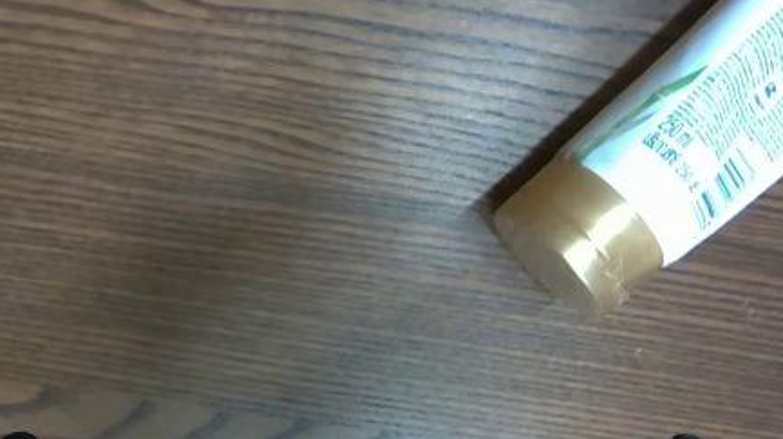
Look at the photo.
Where is the barcode located at column 715, row 203 relative to the cap located at column 575, row 232 in the image, left or right? Answer in JSON.
Answer:
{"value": "right"}
Would the robot find the cap located at column 575, row 232 too wide for its fingers, which open to 2 cm? Answer in JSON.
Answer:
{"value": true}
